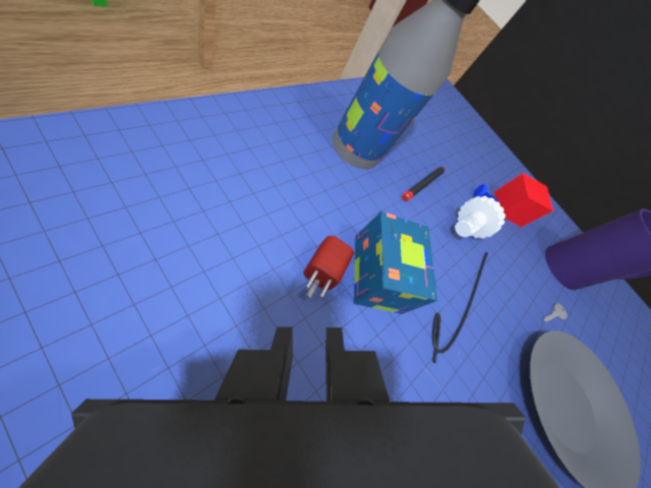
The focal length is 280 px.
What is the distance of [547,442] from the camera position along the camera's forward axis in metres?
0.264

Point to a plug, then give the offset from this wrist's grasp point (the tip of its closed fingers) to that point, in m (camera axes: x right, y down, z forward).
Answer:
[328, 265], offset (0.009, -0.027, 0.089)

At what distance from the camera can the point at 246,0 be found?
1685 millimetres

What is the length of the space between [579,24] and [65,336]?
0.816m

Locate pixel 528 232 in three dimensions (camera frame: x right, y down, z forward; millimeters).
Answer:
(292, -17, 409)

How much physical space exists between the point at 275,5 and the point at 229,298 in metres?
2.211

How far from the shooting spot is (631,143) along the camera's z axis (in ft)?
1.685

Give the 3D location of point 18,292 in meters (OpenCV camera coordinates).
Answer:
(-0.179, 0.028, 0.166)

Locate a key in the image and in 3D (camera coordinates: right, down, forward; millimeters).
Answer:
(555, 313), at (282, 85, 348)

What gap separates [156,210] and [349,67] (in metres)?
1.678

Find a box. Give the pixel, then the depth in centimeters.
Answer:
(394, 265), 22.1 centimeters

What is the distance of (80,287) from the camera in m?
0.178

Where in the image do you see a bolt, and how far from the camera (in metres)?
[479,217], 0.320 metres

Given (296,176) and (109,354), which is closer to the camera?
(109,354)

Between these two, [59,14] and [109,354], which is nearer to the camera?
[109,354]

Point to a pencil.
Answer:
(422, 184)

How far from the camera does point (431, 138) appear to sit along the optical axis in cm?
41.7

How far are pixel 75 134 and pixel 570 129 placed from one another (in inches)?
30.55

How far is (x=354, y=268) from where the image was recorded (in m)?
0.264

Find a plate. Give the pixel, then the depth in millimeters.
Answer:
[584, 413], 292 millimeters

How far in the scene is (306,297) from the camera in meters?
0.234

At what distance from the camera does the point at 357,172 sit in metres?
0.323

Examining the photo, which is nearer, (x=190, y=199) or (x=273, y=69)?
(x=190, y=199)
